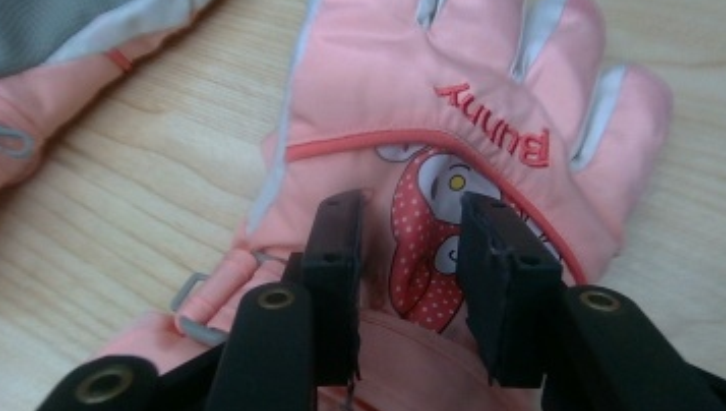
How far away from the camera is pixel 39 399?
123 mm

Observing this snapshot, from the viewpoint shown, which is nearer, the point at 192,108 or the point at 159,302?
the point at 159,302

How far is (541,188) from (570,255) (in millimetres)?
16

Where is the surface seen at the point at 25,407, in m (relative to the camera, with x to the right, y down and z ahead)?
(-0.094, 0.057, 0.122)

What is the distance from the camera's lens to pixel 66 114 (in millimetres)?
155

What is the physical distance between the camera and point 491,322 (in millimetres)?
78

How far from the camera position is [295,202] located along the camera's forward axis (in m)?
0.11

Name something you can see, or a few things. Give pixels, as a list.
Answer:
- word Bunny (466, 68)

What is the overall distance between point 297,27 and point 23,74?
9.5 cm

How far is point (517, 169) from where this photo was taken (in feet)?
0.33

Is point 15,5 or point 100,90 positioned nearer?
point 15,5

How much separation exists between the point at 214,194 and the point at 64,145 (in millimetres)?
65

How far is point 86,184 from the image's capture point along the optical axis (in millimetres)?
153

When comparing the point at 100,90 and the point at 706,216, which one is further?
the point at 100,90

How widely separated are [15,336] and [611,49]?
0.22 metres

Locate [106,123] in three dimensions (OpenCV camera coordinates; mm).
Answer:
(-95, -31, 165)

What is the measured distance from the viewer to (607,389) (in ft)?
0.17

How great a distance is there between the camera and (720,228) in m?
0.13
